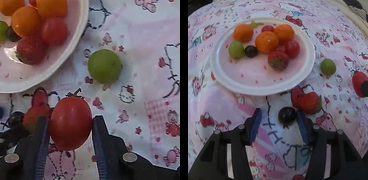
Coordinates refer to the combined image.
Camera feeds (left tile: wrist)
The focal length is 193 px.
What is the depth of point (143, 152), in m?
0.146
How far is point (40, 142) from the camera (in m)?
0.089
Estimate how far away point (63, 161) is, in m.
0.182
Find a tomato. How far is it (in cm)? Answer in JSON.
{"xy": [71, 125], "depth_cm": 11.4}
